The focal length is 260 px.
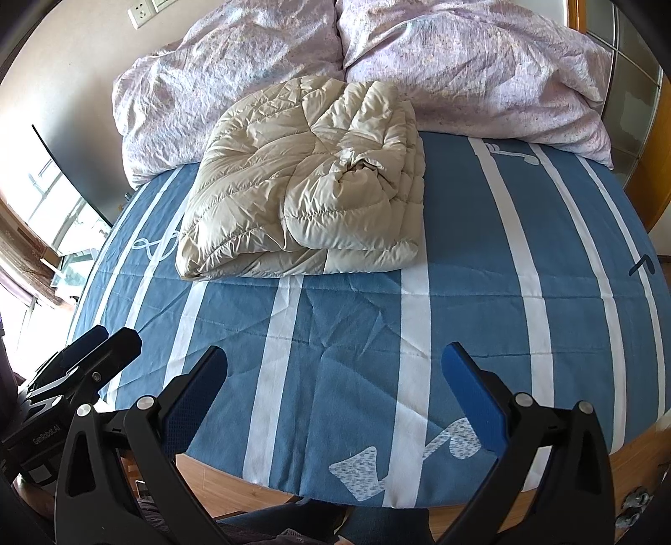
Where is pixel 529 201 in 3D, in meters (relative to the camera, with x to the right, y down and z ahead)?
(0.263, -0.097, 0.267)

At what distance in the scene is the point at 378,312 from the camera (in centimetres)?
23.8

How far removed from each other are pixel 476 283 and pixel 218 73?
552 millimetres

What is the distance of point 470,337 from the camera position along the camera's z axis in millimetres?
205

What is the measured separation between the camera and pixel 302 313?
25.4 centimetres

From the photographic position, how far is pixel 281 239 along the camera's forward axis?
215 mm

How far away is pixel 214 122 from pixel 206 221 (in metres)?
0.364

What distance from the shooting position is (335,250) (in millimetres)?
247

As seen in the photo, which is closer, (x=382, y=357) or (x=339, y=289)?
(x=382, y=357)

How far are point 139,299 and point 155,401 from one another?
0.357 meters

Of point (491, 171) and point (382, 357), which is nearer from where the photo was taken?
point (382, 357)

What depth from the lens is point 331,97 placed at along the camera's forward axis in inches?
10.75

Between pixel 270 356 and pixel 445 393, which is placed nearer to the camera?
pixel 445 393

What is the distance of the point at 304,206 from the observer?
203 millimetres

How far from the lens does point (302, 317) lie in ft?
0.826

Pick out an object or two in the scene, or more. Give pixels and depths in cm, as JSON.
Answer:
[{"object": "crumpled lilac duvet", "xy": [461, 71], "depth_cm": 27.9}]

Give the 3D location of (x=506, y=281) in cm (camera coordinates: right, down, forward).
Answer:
(17.6, 0.8, 22.3)

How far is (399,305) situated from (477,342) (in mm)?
83
